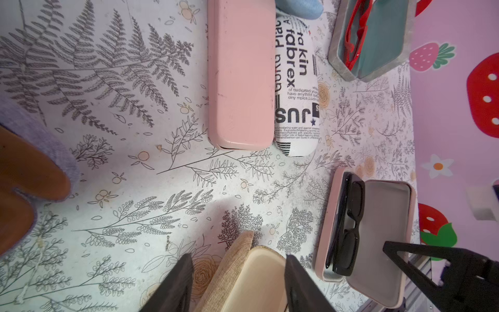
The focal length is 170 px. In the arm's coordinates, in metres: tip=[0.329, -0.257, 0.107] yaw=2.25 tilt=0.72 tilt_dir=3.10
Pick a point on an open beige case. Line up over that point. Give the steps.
Open beige case: pixel (256, 275)
Spot straight below the gripper: (196, 218)
Error right in the image ≈ 0.068 m
Error up in the image ≈ -0.067 m
Image right, in the arm's axes = (cos(yaw), sin(yaw)) = (cos(2.25), sin(2.25)) = (-0.628, 0.778)
Image up, in the arm's axes = (-sin(yaw), cos(yaw)) = (-0.778, -0.628)
Move = error right * image right + error up * image up = 0.068 * (-0.628, 0.778) + (-0.067) * (-0.778, -0.628) = (0.009, 0.095) m
Target = tip + move = (0.329, -0.257) + (0.009, 0.095) = (0.338, -0.162) m
Distance to move = sqrt(0.009^2 + 0.095^2) = 0.095 m
Lined up to begin with (within 0.02 m)? 0.095 >= 0.02, so no
